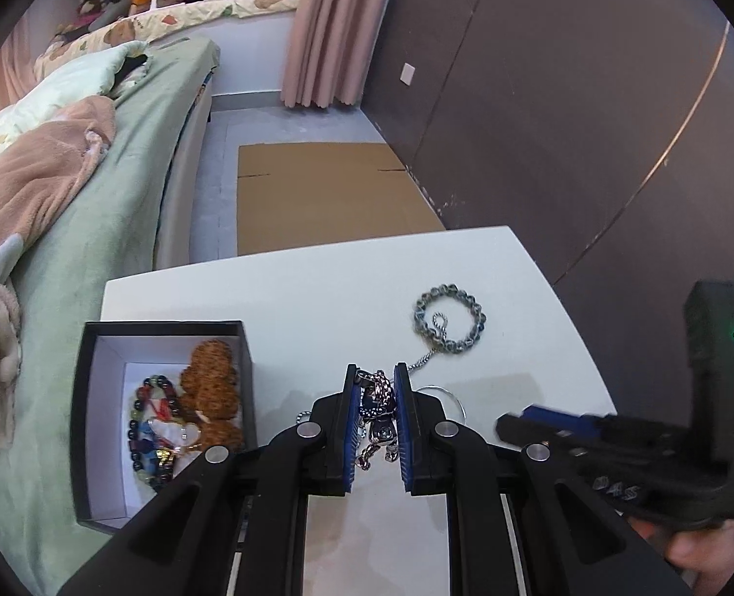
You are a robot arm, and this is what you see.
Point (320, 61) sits 1.112m from the camera.
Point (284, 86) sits 1.178m from the camera.
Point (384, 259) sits 0.272m from the camera.
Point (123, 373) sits 0.156m from the camera.
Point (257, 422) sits 0.173m from the camera.
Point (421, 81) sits 0.958m from the camera.
